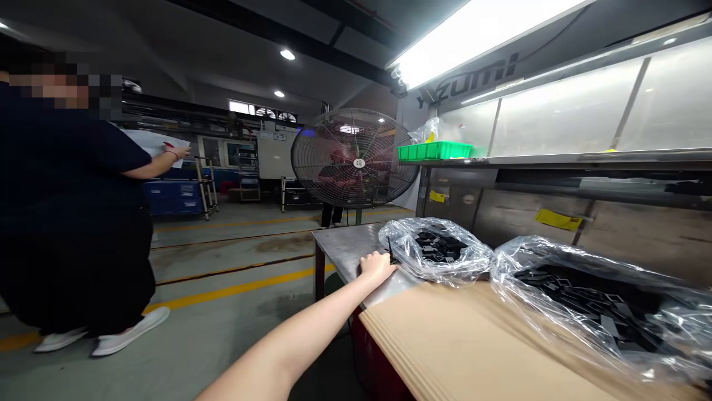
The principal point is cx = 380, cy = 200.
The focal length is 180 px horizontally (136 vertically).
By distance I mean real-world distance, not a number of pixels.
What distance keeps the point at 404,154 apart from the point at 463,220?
42.7 cm

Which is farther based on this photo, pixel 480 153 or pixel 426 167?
pixel 426 167

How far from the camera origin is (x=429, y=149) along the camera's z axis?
616mm

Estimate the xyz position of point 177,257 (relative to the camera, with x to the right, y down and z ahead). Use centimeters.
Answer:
(-211.6, 78.7, 184.1)

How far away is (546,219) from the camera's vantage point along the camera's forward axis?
1.632 feet

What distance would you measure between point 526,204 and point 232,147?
651.6cm

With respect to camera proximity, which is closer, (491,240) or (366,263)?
(366,263)

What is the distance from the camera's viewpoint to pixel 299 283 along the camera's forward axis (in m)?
1.388

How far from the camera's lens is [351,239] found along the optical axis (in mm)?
634

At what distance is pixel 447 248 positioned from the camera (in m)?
0.489

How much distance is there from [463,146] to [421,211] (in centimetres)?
43.3

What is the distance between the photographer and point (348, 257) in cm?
49.7

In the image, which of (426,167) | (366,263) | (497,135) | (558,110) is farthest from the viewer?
(426,167)

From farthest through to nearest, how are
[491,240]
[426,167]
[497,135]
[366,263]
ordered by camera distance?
1. [426,167]
2. [491,240]
3. [497,135]
4. [366,263]

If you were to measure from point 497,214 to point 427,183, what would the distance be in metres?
0.350

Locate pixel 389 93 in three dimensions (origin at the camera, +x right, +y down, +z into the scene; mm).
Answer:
(225, -3603, 4509)

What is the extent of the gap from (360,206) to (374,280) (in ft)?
2.754

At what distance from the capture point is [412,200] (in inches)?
43.75

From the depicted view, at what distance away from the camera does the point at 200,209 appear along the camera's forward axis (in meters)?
2.934

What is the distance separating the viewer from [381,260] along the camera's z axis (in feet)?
1.320

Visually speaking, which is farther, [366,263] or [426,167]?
[426,167]

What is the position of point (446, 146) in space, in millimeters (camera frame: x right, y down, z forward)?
(217, -235, 585)

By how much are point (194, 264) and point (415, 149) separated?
240.8cm
